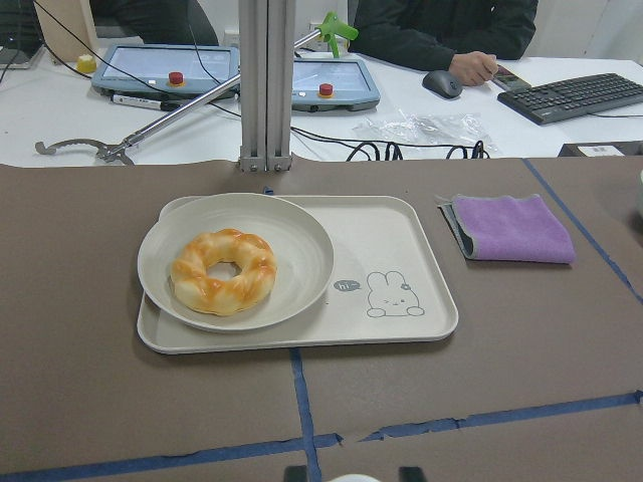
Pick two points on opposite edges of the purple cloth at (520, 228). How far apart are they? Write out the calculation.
Real size ≈ 13.2 cm
Opposite edges: (454, 228), (565, 228)
Size in pixels = 565 - 454 = 111 px
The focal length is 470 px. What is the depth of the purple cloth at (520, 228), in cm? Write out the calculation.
Depth = focal length * real size / size in pixels = 470 * 13.2 / 111 = 55.9 cm
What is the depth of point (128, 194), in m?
0.579
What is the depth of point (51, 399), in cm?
37.7
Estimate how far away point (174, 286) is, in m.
0.452
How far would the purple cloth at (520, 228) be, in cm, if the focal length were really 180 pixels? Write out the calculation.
Depth = focal length * real size / size in pixels = 180 * 13.2 / 111 = 21.4 cm
